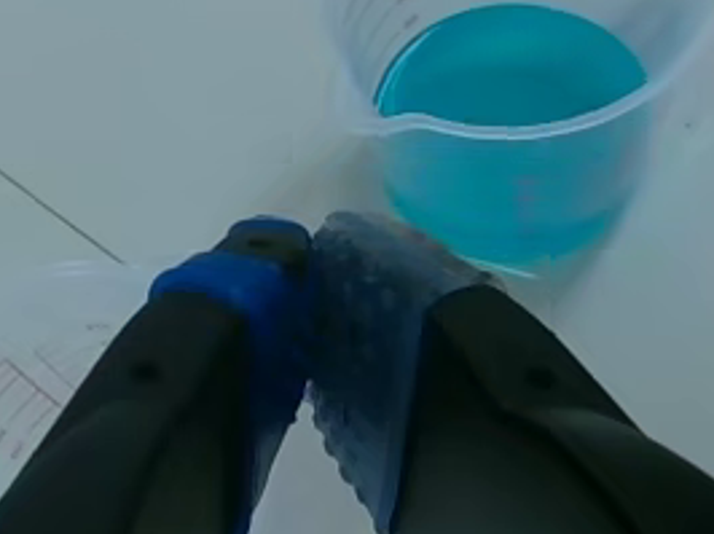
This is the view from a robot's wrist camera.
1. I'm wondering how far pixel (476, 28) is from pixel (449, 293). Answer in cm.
22.7 cm or so.
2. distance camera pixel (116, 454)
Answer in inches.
3.2 in.
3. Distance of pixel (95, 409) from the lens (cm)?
Looks like 8.9 cm.
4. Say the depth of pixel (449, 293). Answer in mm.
Close to 109 mm.
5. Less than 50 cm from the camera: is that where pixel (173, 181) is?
Yep
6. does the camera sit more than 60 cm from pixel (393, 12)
Nope
